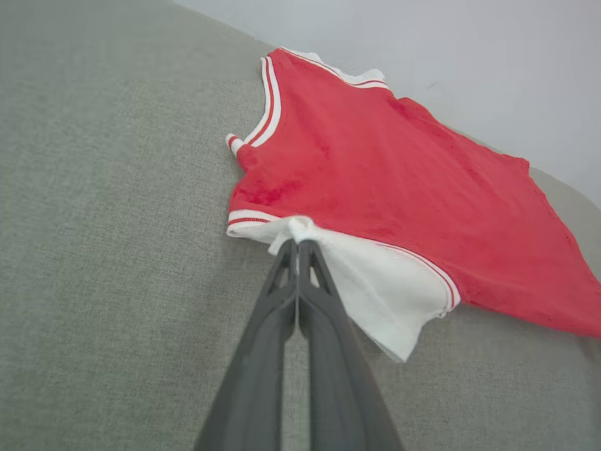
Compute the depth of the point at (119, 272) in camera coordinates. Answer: The depth is 15.6 cm.
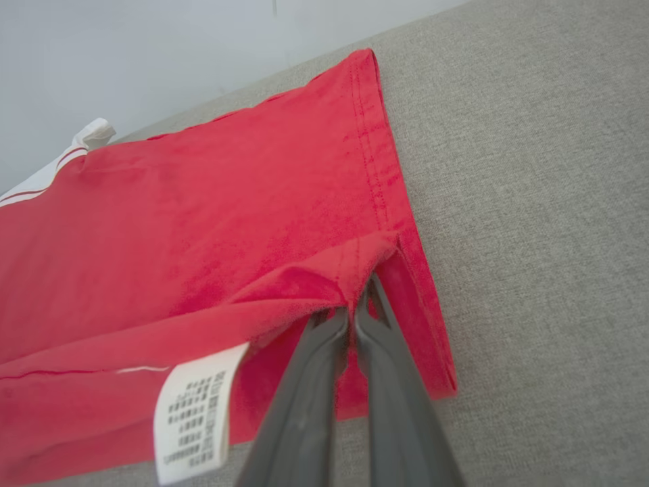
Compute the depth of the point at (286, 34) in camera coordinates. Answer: The depth is 40.8 cm.
